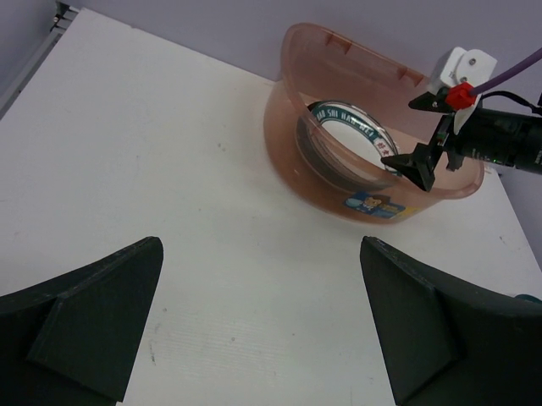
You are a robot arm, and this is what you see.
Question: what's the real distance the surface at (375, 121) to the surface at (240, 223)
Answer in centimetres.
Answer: Estimated: 37.1 cm.

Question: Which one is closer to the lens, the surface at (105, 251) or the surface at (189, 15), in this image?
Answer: The surface at (105, 251), I think.

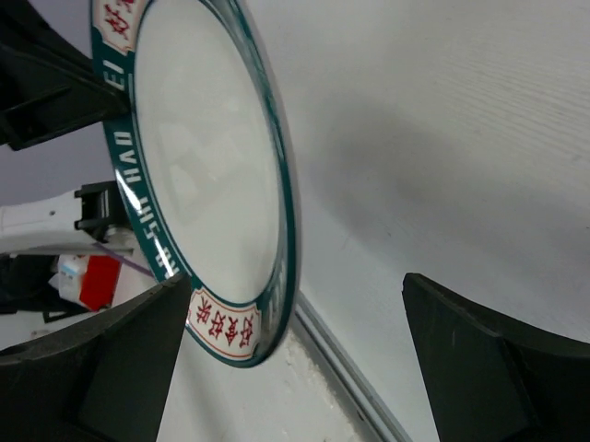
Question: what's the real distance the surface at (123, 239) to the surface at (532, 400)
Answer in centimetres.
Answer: Estimated: 50.8 cm.

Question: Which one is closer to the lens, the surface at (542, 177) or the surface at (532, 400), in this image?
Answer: The surface at (532, 400), I think.

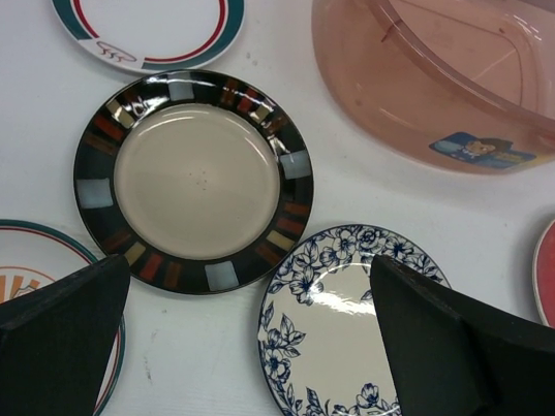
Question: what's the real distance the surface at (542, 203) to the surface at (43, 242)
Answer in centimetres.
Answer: Estimated: 56.4 cm.

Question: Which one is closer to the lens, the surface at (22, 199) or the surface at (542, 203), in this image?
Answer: The surface at (22, 199), I think.

